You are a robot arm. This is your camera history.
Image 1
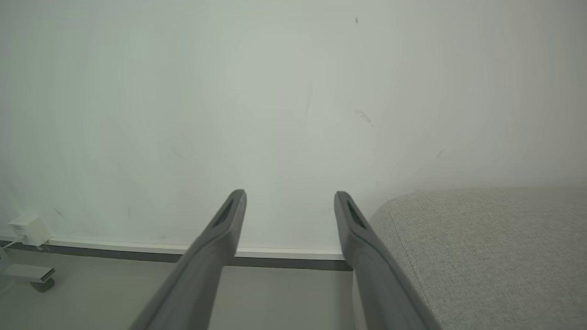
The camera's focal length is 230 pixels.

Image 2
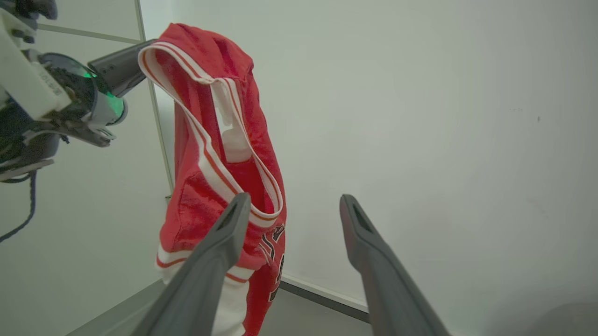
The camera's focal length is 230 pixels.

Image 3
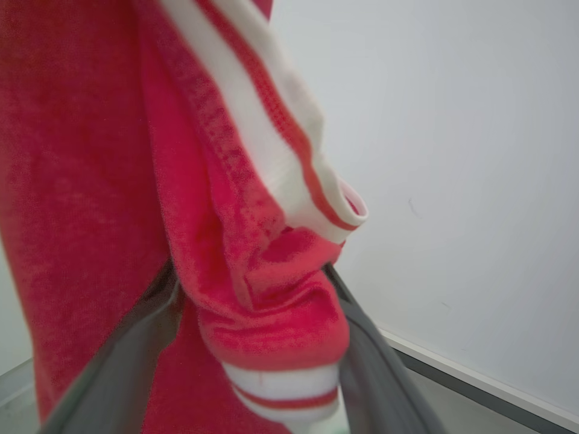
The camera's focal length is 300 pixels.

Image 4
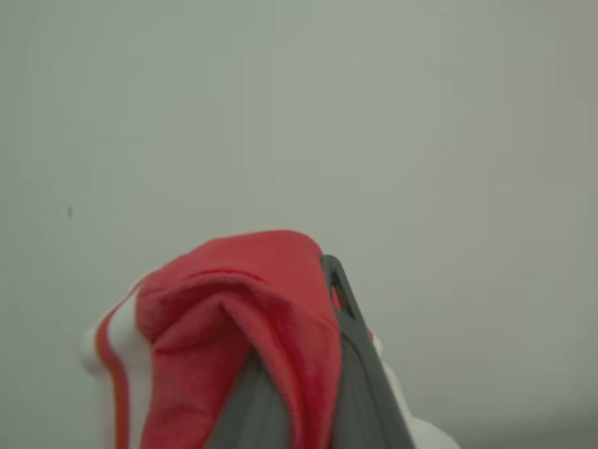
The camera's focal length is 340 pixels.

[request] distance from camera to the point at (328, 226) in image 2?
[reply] 68.0 cm.
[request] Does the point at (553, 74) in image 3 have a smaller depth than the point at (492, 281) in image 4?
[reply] Yes.
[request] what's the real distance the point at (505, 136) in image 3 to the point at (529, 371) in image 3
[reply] 40.6 cm.
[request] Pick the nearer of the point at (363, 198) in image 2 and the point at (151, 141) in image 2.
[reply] The point at (363, 198) in image 2.
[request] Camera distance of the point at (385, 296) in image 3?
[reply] 65.6 cm.
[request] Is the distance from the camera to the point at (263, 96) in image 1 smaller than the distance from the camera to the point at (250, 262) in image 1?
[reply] Yes.
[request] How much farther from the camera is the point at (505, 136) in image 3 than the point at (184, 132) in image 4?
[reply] 5.7 cm.
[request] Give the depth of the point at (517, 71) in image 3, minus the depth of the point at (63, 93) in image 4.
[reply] 5.2 cm.
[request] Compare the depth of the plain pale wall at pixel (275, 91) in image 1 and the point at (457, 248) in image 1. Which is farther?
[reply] The plain pale wall at pixel (275, 91) in image 1.
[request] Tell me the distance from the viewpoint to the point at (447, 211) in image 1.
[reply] 29.0 cm.
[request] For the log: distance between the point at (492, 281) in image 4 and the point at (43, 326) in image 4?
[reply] 58.4 cm.
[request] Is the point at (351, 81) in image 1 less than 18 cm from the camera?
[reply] No.
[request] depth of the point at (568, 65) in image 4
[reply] 43.2 cm.
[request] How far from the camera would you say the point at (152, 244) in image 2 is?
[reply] 79.7 cm.
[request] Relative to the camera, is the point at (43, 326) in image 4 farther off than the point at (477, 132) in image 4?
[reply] No.
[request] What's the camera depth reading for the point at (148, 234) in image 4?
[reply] 37.7 cm.
